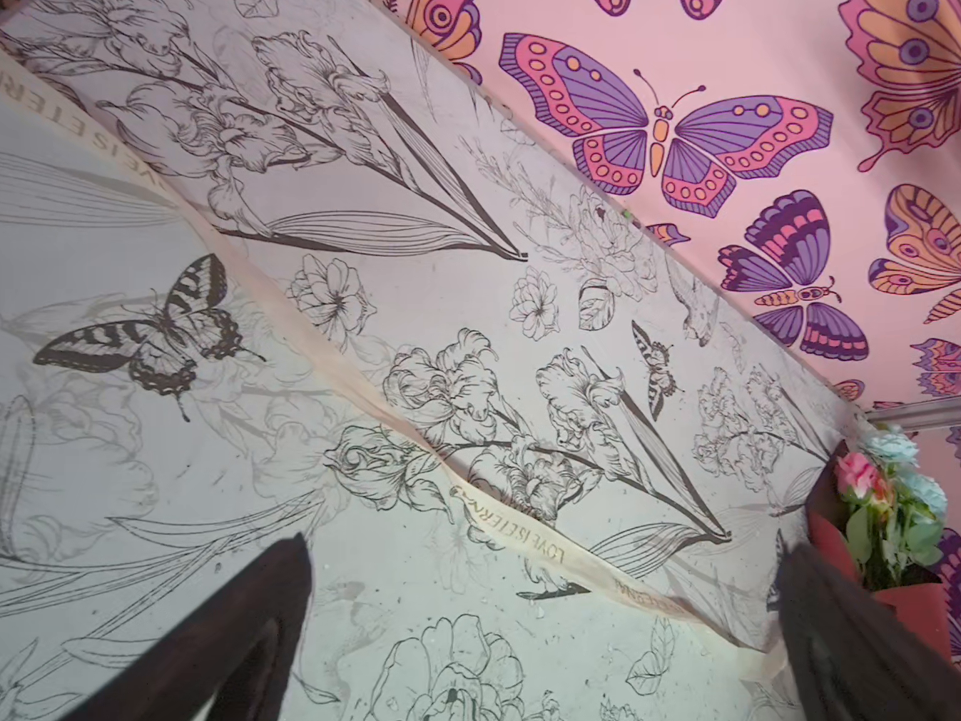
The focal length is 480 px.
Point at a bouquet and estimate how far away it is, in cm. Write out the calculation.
Position in the image: (897, 500)
Edge pixels: (851, 511), (944, 495)
Apparent span = √((944 - 851)² + (511 - 495)²) = 94 px
Actual span ≈ 13.2 cm
Depth = focal length · actual span / apparent span = 480 · 13.2 / 94 = 67.4 cm
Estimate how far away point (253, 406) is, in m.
0.267
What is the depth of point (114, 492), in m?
0.222
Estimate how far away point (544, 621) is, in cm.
33.6
